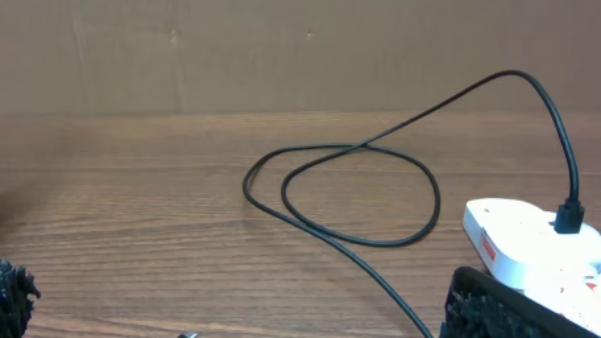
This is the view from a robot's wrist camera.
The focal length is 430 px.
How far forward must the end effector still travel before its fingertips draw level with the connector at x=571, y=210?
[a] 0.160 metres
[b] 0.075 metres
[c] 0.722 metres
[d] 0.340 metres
[a]
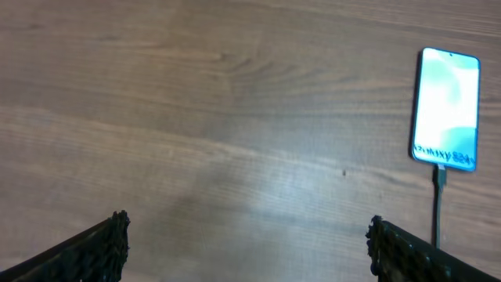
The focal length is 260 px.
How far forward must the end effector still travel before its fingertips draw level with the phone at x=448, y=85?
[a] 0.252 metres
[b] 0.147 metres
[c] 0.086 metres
[a]
